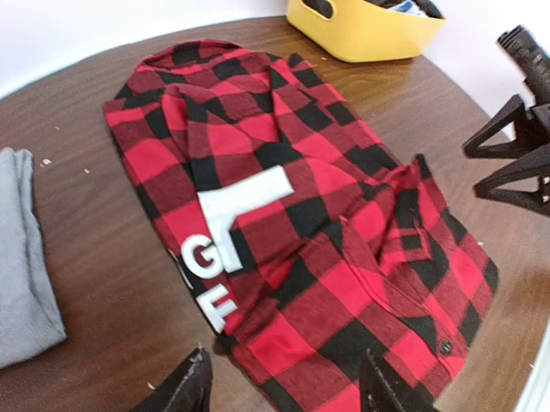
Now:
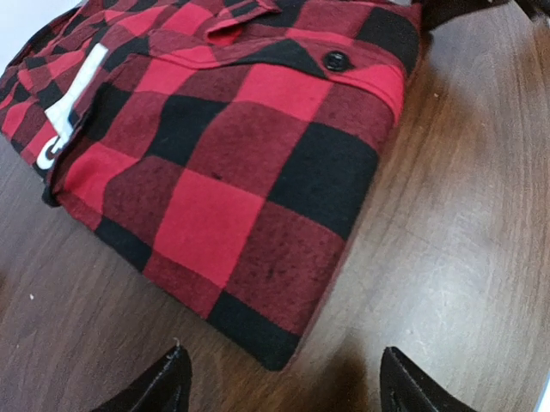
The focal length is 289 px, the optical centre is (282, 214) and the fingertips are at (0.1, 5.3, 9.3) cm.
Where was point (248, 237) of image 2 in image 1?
out of view
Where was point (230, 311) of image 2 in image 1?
out of view
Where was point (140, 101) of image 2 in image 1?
[327, 301]
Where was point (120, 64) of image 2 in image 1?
[312, 239]
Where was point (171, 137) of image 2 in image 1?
[346, 351]
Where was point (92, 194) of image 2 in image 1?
[272, 361]
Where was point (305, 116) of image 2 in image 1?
[418, 377]
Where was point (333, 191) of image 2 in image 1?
out of view
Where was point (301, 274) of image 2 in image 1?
out of view
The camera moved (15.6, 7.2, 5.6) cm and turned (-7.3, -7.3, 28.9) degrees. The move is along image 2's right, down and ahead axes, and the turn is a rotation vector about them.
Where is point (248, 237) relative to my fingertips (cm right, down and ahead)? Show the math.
In image 1: out of view, so can't triangulate
Depth by eye ≈ 10.8 cm
Right of the camera = (x - centre x) * depth / focal length = (248 - 282) * 10.8 / 289 = -1.3 cm
Down from the camera = (y - centre y) * depth / focal length = (237 - 214) * 10.8 / 289 = 0.9 cm
From the fingertips = (right, down, depth) - fingertips = (-1.3, 0.9, 10.8) - (0.1, 5.3, 9.3) = (-1.4, -4.4, 1.5) cm
Between the fingers? no
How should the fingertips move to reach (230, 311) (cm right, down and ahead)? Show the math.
In image 1: out of view, so can't triangulate
Depth by eye ≈ 10.7 cm
Right of the camera ≈ -2.0 cm
Down from the camera ≈ 3.8 cm
From the fingertips = (right, down, depth) - fingertips = (-2.0, 3.8, 10.7) - (0.1, 5.3, 9.3) = (-2.1, -1.5, 1.4) cm
Between the fingers? no
